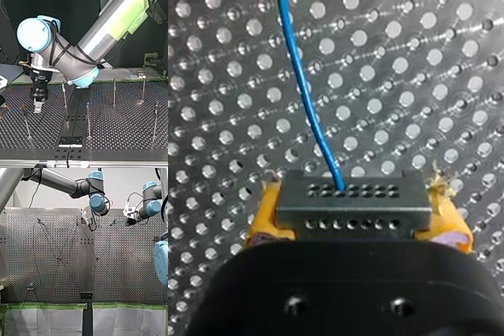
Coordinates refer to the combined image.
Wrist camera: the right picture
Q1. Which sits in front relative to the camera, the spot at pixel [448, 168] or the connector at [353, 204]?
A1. connector at [353, 204]

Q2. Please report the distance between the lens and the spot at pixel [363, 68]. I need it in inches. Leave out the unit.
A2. 9.8

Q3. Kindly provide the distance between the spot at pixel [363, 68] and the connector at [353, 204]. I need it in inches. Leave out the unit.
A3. 5.8

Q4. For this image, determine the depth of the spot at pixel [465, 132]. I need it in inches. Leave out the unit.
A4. 10.0

